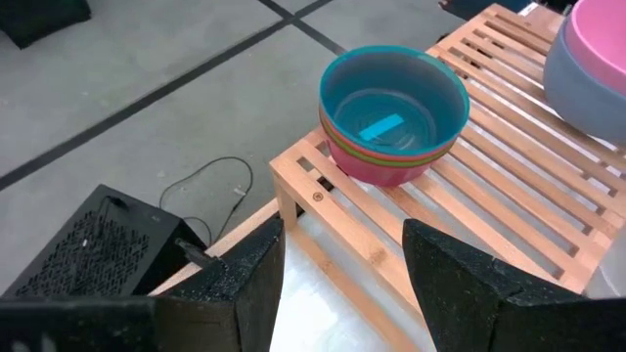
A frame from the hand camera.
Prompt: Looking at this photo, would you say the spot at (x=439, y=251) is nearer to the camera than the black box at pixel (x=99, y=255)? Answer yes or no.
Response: Yes.

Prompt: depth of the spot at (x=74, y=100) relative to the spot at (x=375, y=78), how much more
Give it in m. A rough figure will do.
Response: 1.4

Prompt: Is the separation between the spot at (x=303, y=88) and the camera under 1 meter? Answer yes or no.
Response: No.

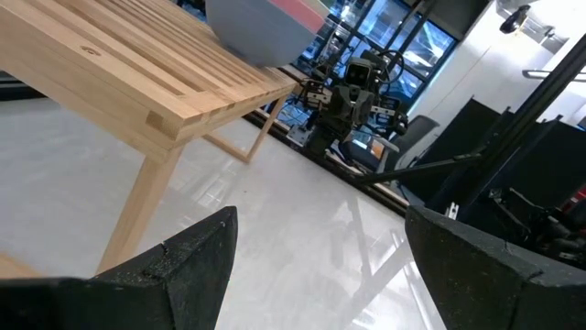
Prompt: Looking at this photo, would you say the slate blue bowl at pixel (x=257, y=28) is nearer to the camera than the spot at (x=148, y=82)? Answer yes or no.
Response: No.

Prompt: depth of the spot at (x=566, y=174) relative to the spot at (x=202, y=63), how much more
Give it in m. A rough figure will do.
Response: 2.0

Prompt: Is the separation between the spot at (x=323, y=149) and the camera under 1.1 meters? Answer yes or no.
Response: Yes.

